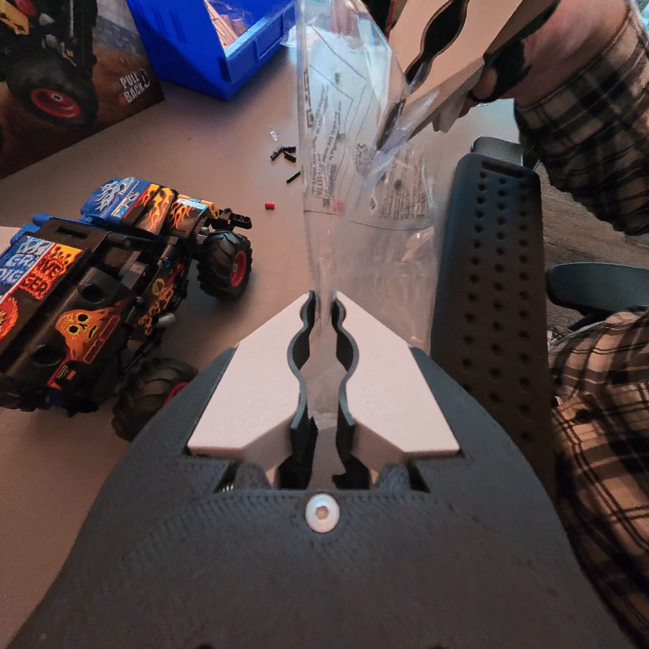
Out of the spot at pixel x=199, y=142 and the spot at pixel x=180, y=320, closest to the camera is the spot at pixel x=180, y=320.
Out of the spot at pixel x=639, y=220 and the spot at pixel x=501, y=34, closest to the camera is the spot at pixel x=501, y=34.
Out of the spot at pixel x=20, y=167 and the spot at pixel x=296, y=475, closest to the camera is the spot at pixel x=296, y=475.
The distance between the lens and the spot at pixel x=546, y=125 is 26.6 centimetres.
